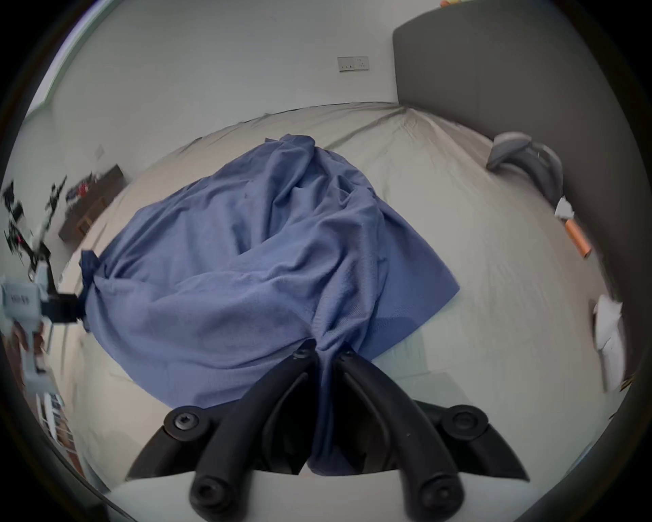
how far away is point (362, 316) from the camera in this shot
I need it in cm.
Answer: Approximately 12 cm.
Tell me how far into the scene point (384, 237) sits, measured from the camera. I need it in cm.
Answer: 16 cm.
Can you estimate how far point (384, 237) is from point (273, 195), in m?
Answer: I get 0.13 m.
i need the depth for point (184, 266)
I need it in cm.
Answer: Somewhere near 18 cm.
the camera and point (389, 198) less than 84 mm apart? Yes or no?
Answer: no
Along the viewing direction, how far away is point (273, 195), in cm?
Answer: Looks like 21 cm.
